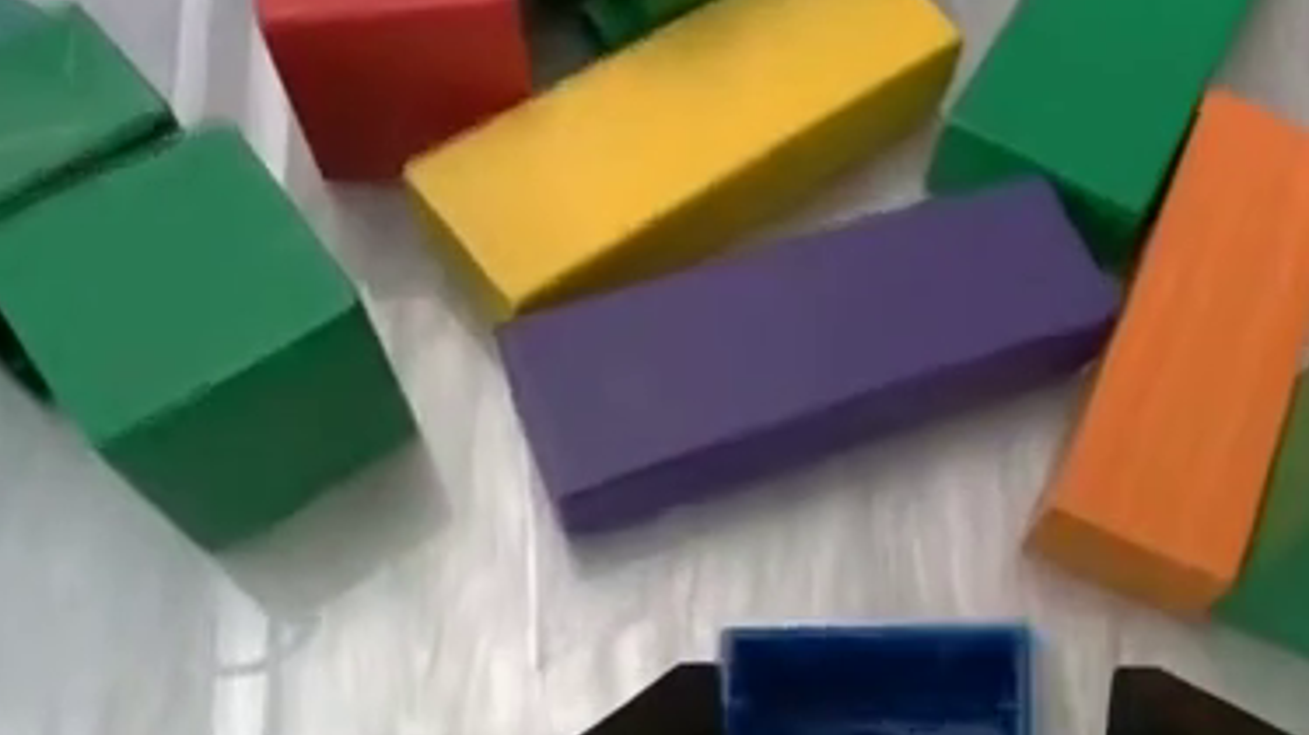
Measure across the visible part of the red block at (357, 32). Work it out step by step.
Real span ≈ 2.9 cm
Opposite edges: (266, 38), (518, 22)
Span in the image = √((518 - 266)² + (38 - 22)²) = 253 px
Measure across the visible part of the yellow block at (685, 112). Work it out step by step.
Real span ≈ 2.7 cm
Opposite edges: (647, 40), (745, 225)
Span in the image = √((745 - 647)² + (225 - 40)²) = 209 px
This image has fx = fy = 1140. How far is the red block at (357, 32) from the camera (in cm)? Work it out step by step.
Depth = focal length · real span / span in the image = 1140 · 2.9 / 253 = 13.1 cm
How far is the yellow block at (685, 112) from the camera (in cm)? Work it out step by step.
Depth = focal length · real span / span in the image = 1140 · 2.7 / 209 = 14.7 cm
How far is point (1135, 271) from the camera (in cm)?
15.5
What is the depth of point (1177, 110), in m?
0.158
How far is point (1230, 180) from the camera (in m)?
0.154
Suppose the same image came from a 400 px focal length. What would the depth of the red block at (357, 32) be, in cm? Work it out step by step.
Depth = focal length · real span / span in the image = 400 · 2.9 / 253 = 4.6 cm
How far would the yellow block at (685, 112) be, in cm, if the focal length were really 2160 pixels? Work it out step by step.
Depth = focal length · real span / span in the image = 2160 · 2.7 / 209 = 27.9 cm
